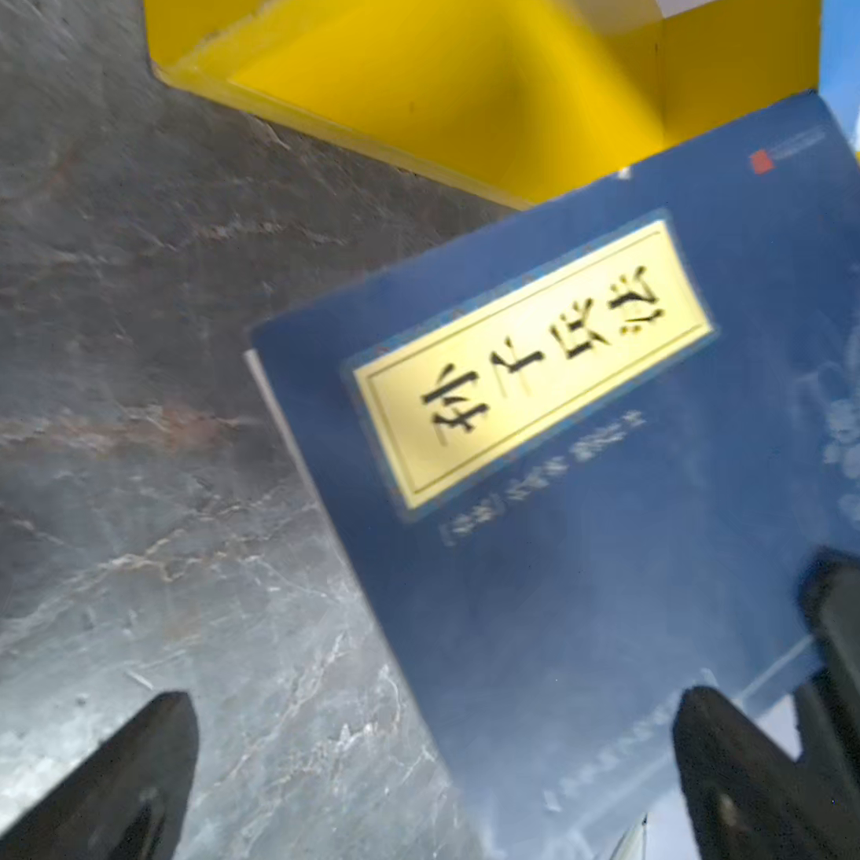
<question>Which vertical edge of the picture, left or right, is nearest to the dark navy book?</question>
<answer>Right</answer>
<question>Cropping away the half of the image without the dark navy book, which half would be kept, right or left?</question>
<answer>Right</answer>
